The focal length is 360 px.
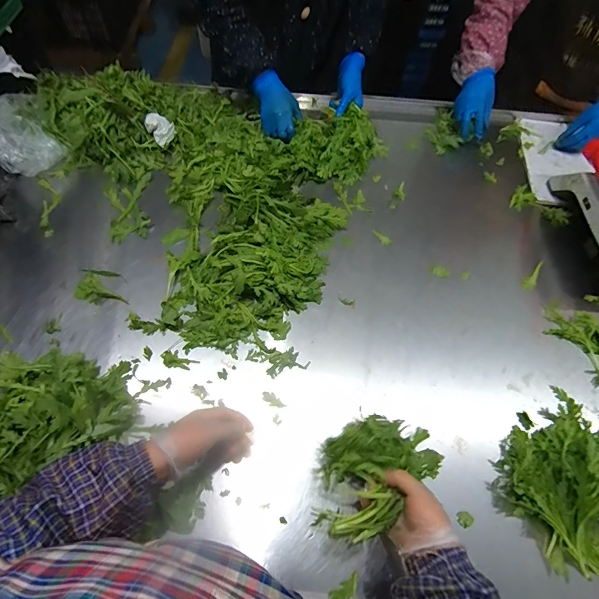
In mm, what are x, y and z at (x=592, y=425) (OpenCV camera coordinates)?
(451, 197, 562)

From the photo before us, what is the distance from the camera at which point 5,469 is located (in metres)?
0.449

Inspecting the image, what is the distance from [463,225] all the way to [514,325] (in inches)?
9.33

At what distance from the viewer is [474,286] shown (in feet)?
2.281

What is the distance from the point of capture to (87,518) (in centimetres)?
34.4

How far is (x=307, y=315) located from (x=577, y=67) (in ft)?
2.973

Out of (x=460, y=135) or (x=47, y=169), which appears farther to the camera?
(x=460, y=135)

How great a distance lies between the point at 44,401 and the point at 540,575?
721 mm

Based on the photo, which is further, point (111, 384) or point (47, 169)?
point (47, 169)

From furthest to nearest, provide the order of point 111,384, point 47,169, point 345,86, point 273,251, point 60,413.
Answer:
point 345,86
point 47,169
point 273,251
point 111,384
point 60,413

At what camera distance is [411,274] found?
2.323ft

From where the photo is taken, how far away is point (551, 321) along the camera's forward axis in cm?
67.7

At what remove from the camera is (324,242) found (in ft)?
2.401

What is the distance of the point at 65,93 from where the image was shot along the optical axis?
0.838 meters

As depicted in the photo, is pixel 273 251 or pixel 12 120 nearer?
pixel 273 251

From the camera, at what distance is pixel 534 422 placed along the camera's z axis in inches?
22.51

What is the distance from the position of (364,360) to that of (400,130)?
0.603 metres

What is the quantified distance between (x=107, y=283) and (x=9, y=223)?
0.845 ft

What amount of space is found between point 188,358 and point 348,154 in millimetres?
554

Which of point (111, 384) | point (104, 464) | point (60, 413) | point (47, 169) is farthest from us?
point (47, 169)

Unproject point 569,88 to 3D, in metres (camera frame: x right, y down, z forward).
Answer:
(0.664, -0.516, 0.960)

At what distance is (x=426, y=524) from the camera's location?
38.2cm

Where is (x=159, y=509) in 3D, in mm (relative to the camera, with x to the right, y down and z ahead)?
(-191, 287, 464)
